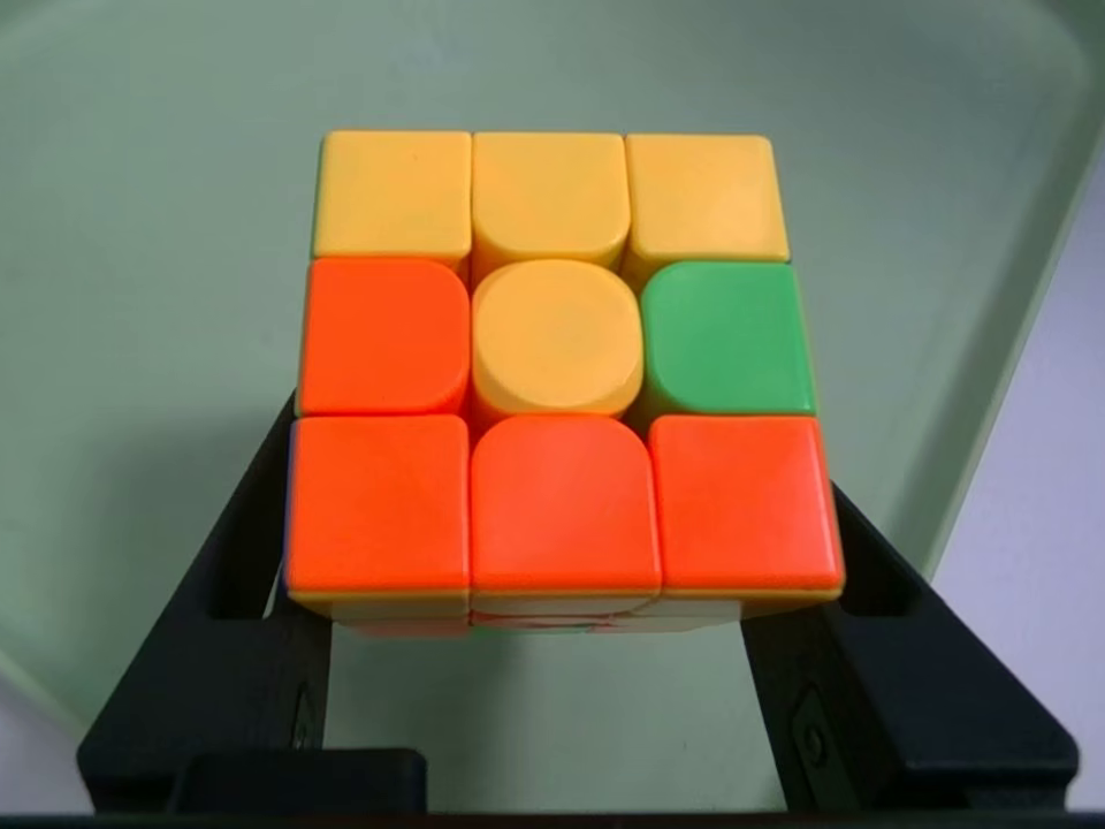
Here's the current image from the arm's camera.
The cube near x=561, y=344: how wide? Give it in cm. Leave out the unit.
2.0
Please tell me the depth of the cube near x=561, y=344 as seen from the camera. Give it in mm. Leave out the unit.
85
